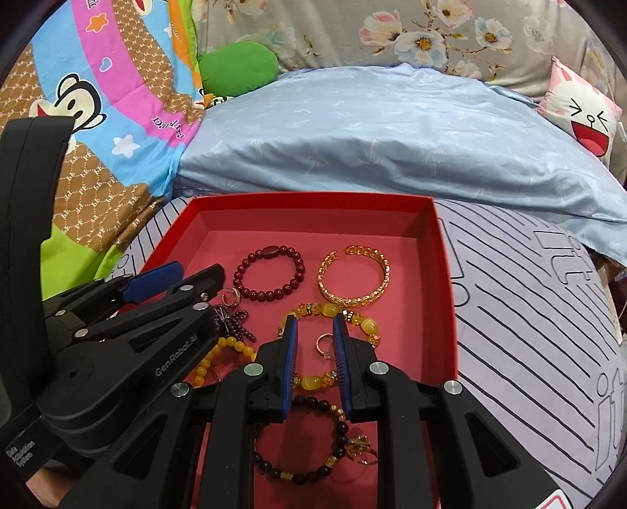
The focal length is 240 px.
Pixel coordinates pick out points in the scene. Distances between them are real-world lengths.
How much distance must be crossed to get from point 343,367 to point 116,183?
0.483 meters

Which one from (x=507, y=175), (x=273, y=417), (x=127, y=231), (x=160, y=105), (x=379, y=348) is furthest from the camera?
(x=160, y=105)

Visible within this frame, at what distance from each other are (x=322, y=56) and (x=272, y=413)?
114.9 cm

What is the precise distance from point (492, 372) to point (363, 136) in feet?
1.049

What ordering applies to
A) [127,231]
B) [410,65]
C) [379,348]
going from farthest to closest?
[410,65] > [127,231] > [379,348]

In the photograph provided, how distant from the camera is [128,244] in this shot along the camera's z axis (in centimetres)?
31.5

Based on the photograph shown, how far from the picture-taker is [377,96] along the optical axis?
46.3cm

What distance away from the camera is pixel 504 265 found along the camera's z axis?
7.08 inches

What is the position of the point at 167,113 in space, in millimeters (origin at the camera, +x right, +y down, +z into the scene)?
(-373, -381, 444)

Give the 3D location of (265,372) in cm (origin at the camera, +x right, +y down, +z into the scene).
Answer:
(-1.7, 3.8, 7.7)

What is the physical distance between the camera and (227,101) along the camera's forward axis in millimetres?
672

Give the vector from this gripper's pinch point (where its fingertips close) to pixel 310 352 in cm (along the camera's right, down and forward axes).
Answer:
(-0.4, 2.6, 3.4)

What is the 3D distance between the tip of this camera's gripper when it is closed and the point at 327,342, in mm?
43

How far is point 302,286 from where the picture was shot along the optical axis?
20.1cm

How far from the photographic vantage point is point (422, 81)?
0.598m

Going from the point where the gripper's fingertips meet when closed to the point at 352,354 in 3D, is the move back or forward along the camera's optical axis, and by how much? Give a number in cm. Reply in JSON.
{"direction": "back", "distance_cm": 4.3}

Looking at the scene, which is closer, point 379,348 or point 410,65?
point 379,348

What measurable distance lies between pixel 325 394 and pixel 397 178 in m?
0.299

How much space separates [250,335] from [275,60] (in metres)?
1.097

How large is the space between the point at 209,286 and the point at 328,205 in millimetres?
128

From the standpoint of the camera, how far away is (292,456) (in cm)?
11.6

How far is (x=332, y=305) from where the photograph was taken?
181 millimetres

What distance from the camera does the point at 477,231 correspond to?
0.693 ft

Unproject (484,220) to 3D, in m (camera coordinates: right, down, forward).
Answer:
(0.188, -0.048, 0.219)

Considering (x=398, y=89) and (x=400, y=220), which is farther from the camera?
(x=398, y=89)

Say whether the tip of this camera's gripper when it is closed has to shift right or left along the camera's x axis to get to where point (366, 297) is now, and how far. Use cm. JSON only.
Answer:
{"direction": "right", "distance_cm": 3.7}

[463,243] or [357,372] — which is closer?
[357,372]
